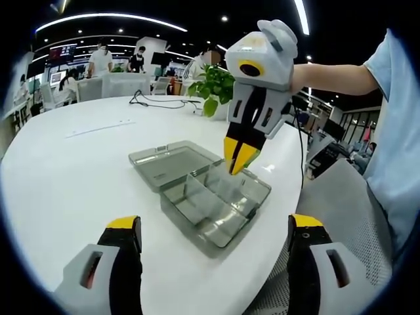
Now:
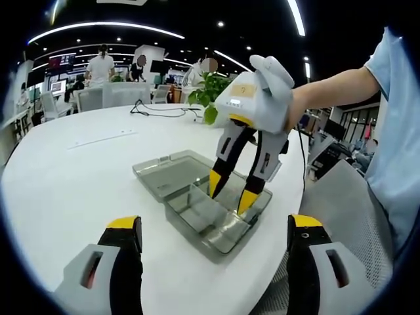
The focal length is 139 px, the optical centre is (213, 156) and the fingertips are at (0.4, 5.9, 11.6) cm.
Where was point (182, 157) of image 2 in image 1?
[180, 148]
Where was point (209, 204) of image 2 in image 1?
[206, 195]
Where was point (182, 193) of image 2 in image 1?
[179, 183]
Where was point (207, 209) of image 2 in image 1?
[203, 200]
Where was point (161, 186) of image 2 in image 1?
[157, 176]
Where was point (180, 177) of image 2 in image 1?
[177, 167]
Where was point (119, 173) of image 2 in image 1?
[116, 163]
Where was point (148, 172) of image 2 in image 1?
[145, 162]
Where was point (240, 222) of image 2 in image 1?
[237, 215]
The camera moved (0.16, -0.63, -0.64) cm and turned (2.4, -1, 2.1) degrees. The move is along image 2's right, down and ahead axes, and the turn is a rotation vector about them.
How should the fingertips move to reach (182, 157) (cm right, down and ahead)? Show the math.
In image 1: (180, 148)
Lens distortion: small
Without the rotation = (180, 148) rotated by (-2.4, 1, -2.1) degrees = (182, 155)
Parallax in y = 155 - 157 = -2 px, too small to triangulate
Depth by eye: about 33.1 cm
Right of the camera = (x - centre x) * depth / focal length = (182 - 213) * 33.1 / 139 = -7.4 cm
Down from the camera = (y - centre y) * depth / focal length = (157 - 156) * 33.1 / 139 = 0.2 cm
Offset = (right, down, depth) - fingertips = (-7.4, 0.2, 33.1) - (0.4, 5.9, 11.6) = (-7.8, -5.7, 21.5) cm
Between the fingers? no
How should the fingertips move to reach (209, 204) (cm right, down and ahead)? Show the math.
In image 1: (206, 195)
Lens distortion: small
Without the rotation = (206, 195) rotated by (-2.4, 1, -2.1) degrees = (210, 202)
Parallax in y = 202 - 204 = -2 px, too small to triangulate
Depth by eye: about 19.9 cm
Right of the camera: about -0.5 cm
Down from the camera: about 7.1 cm
Offset = (right, down, depth) - fingertips = (-0.5, 7.1, 19.9) - (0.4, 5.9, 11.6) = (-0.9, 1.2, 8.3) cm
Between the fingers? no
